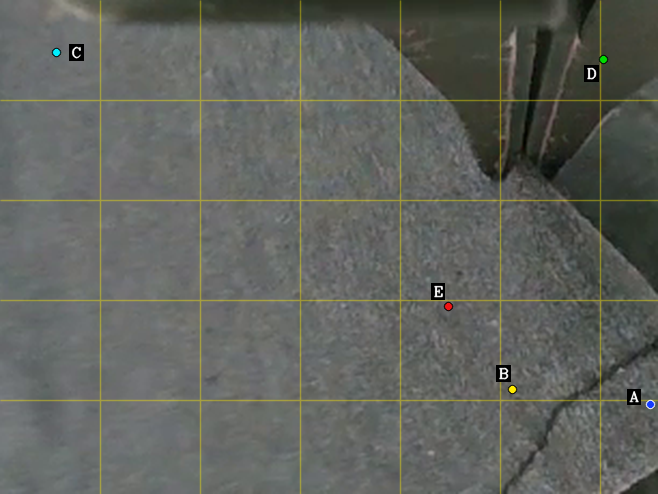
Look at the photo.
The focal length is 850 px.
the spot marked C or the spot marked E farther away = spot marked C
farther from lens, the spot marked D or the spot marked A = spot marked A
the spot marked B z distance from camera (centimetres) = 14
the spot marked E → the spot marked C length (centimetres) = 14
